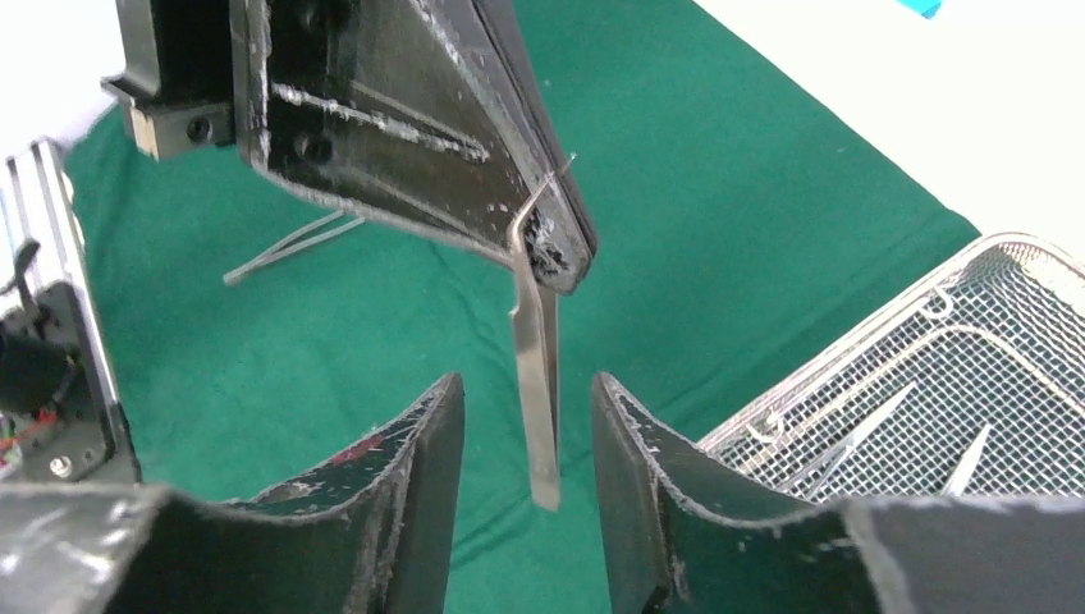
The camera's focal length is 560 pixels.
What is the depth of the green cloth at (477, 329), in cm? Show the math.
Physical size ≈ 62.6 cm
Opposite edges: (131, 426), (936, 201)
Apparent size = √((936 - 131)² + (426 - 201)²) = 836 px
Depth = focal length · physical size / apparent size = 560 · 62.6 / 836 = 41.9 cm
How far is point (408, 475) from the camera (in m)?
0.097
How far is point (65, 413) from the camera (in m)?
0.448
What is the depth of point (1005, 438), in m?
0.309
